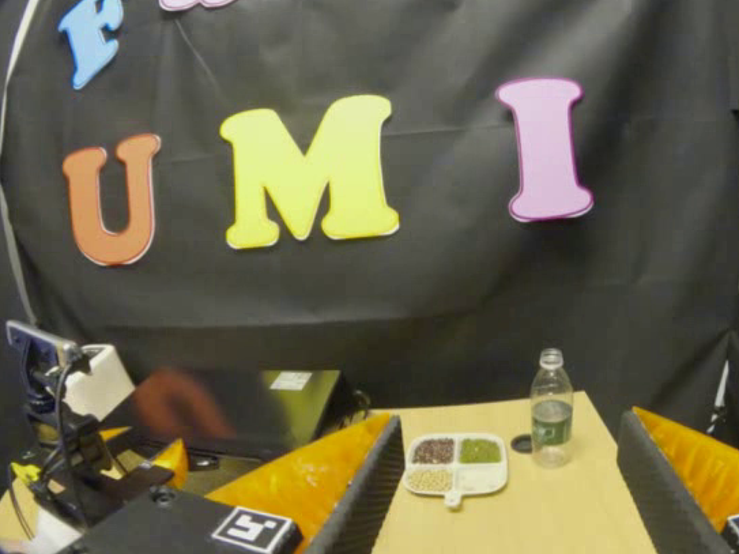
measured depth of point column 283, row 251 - 84.5 cm
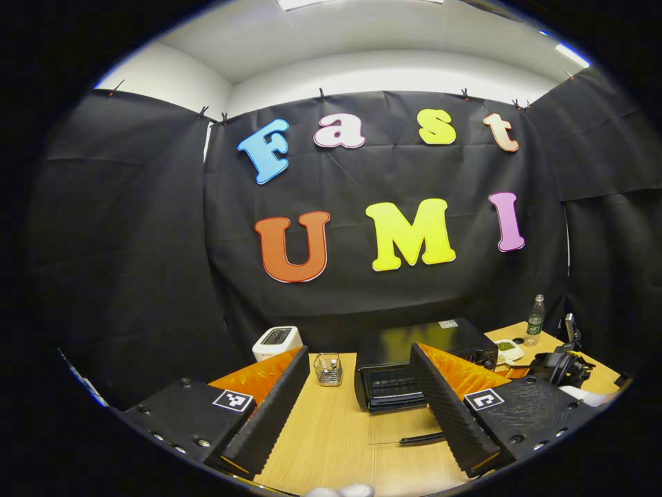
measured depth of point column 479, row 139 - 72.5 cm
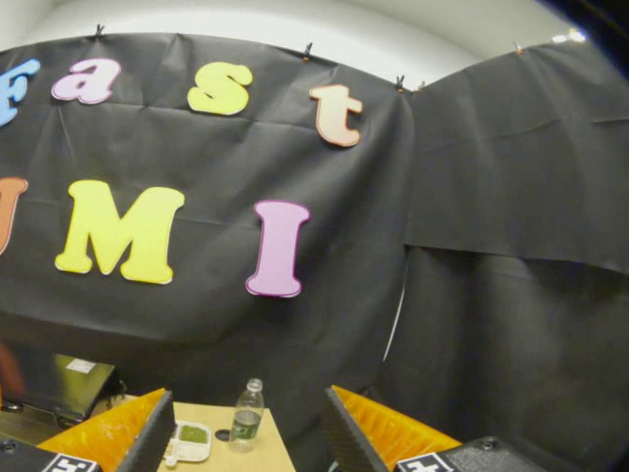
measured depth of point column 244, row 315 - 79.5 cm
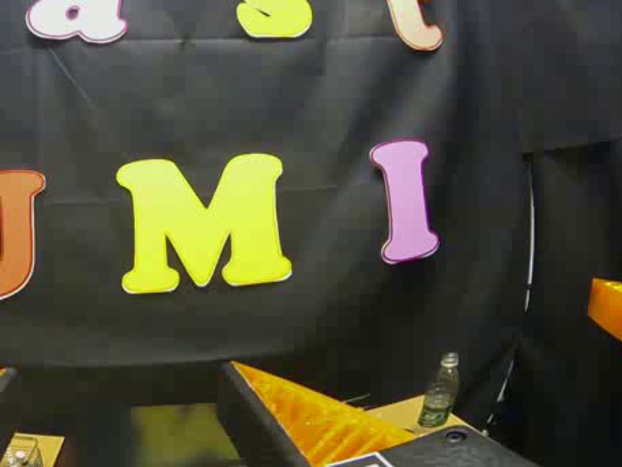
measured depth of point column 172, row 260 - 74.5 cm
